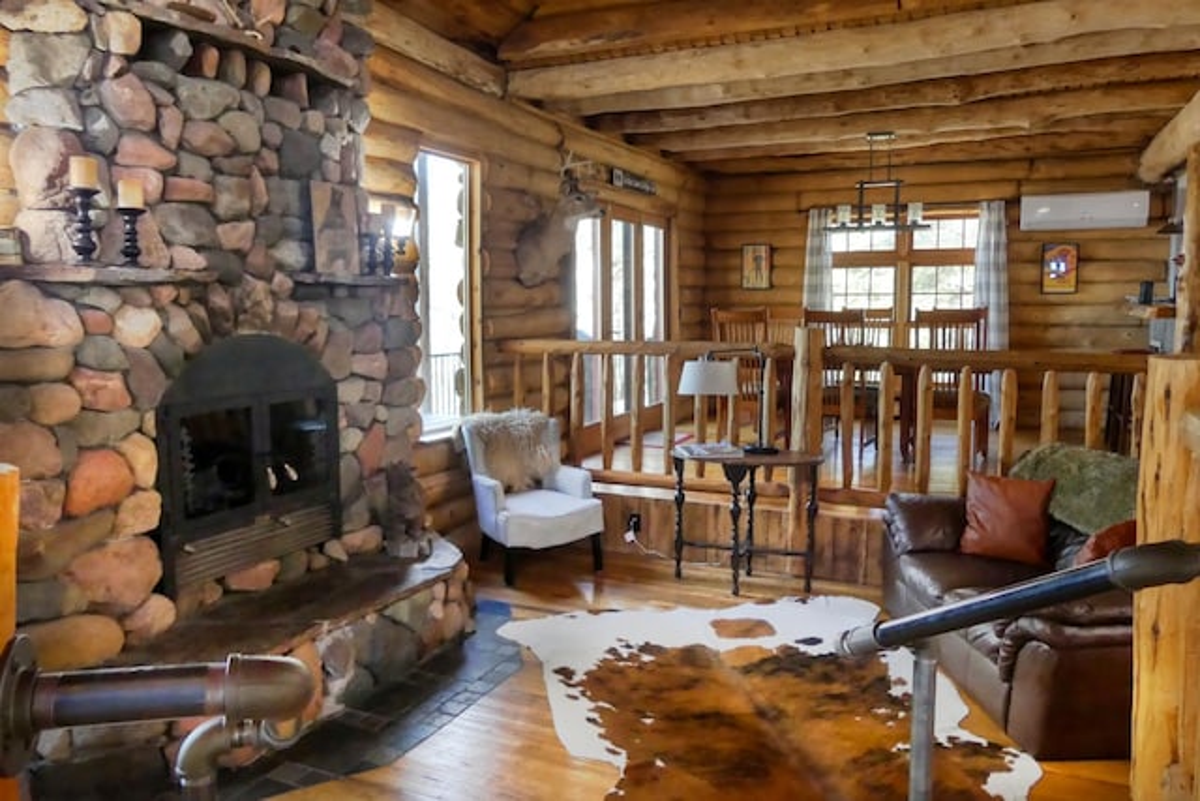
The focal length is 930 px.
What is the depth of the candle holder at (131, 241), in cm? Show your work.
Opposite edges: (131, 208), (131, 266)
Actual size ≈ 18.7 cm
Size in the image = 266 - 208 = 58 px
Distance from the camera = focal length · actual size / size in the image = 930 · 18.7 / 58 = 299.8 cm
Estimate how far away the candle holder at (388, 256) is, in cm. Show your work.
Opposite edges: (386, 236), (387, 276)
Actual size ≈ 18.4 cm
Size in the image = √((387 - 386)² + (276 - 236)²) = 40 px
Distance from the camera = focal length · actual size / size in the image = 930 · 18.4 / 40 = 427.8 cm
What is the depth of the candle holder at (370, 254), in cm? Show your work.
Opposite edges: (368, 233), (368, 276)
Actual size ≈ 19.3 cm
Size in the image = 276 - 233 = 43 px
Distance from the camera = focal length · actual size / size in the image = 930 · 19.3 / 43 = 417.4 cm
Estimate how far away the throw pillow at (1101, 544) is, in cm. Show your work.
Opposite edges: (1075, 557), (1136, 531)
Actual size ≈ 23.6 cm
Size in the image = √((1136 - 1075)² + (557 - 531)²) = 66 px
Distance from the camera = focal length · actual size / size in the image = 930 · 23.6 / 66 = 332.5 cm
